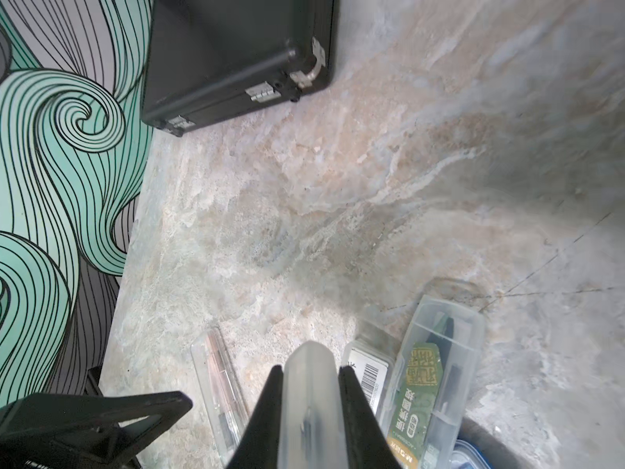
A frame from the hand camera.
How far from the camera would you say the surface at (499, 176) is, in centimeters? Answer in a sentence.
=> Looking through the camera, the surface at (499, 176) is about 18.6 cm away.
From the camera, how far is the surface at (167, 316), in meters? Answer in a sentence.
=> The depth of the surface at (167, 316) is 0.391 m.
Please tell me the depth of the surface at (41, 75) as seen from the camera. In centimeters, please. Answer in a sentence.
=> The distance between the lens and the surface at (41, 75) is 39.8 cm.
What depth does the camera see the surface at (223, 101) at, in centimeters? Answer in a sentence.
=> From the viewpoint of this photo, the surface at (223, 101) is 30.6 cm away.
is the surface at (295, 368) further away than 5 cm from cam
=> yes
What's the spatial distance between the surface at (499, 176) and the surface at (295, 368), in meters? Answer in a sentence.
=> Going straight from the surface at (499, 176) to the surface at (295, 368) covers 0.186 m.
